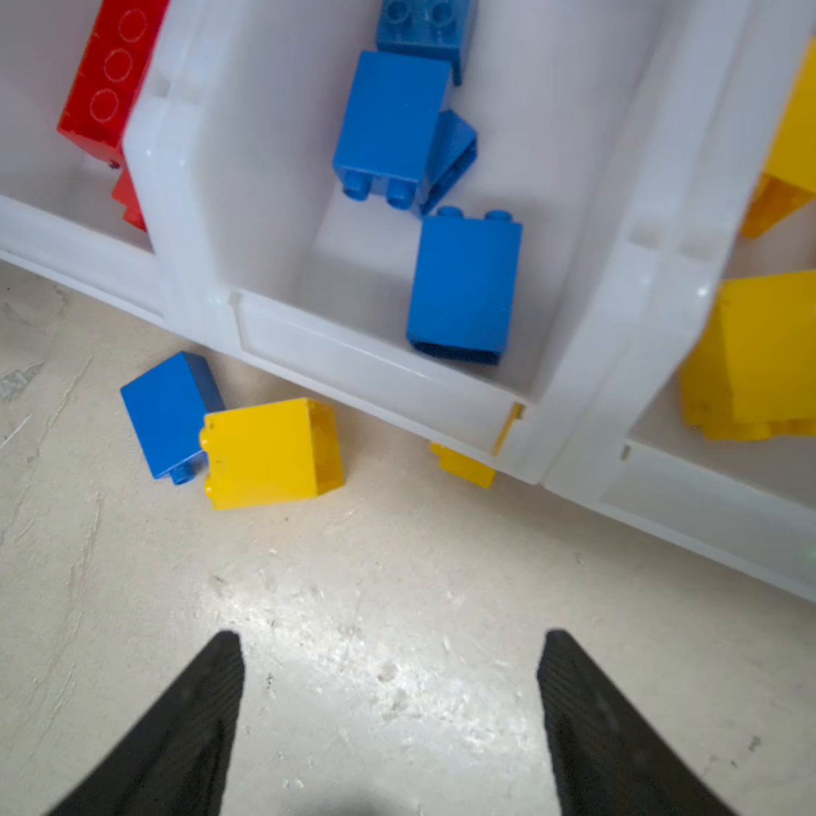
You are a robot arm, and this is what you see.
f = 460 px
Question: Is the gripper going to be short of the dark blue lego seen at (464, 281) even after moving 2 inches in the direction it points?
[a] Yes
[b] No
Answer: [a]

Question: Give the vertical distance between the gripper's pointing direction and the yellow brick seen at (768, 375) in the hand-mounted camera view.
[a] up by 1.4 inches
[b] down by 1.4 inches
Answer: [a]

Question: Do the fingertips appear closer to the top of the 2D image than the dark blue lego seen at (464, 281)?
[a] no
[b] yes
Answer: [a]

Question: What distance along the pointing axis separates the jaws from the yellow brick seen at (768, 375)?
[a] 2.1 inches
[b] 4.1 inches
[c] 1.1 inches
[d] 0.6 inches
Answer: [a]

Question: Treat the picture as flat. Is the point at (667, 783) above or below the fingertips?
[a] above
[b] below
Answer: [b]

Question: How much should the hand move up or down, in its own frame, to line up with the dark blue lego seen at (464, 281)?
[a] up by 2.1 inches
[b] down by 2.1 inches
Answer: [a]

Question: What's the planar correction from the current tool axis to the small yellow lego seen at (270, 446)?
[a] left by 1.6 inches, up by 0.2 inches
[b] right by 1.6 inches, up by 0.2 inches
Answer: [a]

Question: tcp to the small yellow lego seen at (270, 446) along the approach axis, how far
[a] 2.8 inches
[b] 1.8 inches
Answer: [a]

